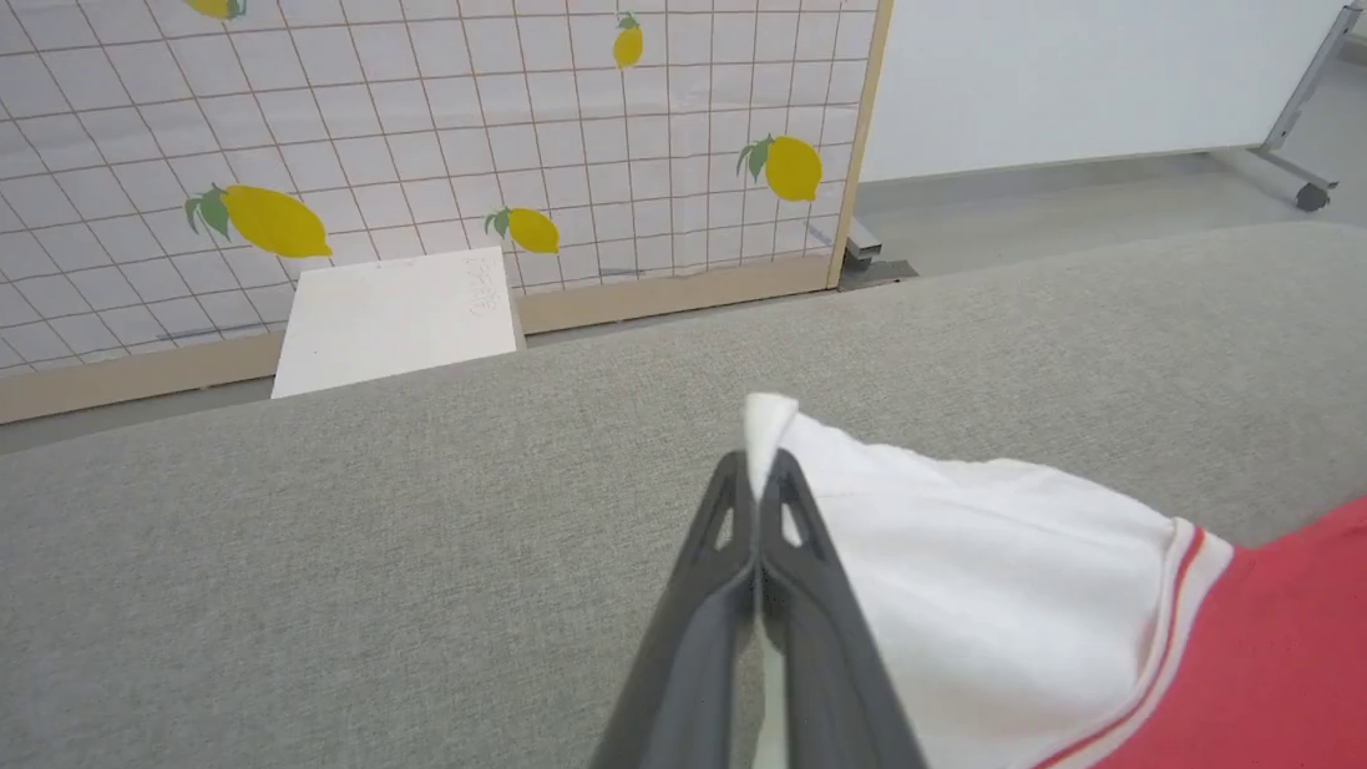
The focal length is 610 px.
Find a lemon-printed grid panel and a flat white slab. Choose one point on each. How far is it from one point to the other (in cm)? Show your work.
Lemon-printed grid panel: pixel (376, 137), depth ≈ 58.8 cm
Flat white slab: pixel (395, 319), depth ≈ 62.0 cm
Difference in the image plane ≈ 17.5 cm
Depth difference = 62.0 - 58.8 = 3.2 cm
Total distance = √(difference in the image plane² + depth difference²) = √(17.5² + 3.2²) = 17.8 cm
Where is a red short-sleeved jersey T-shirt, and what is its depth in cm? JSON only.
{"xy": [1314, 698], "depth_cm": 17.4}
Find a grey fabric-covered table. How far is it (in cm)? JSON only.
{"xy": [315, 600], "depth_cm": 19.1}
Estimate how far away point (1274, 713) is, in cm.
17.0
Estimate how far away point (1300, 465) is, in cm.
25.3
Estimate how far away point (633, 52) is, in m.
0.613
